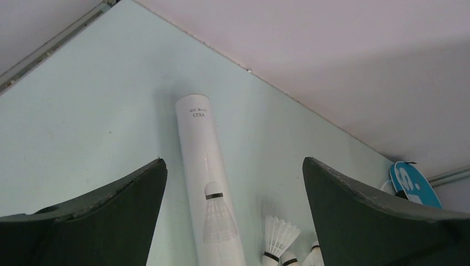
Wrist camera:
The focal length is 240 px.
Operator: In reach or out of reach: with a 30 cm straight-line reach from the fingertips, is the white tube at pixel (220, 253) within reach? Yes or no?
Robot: yes
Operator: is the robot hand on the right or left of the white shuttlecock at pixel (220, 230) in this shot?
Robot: right
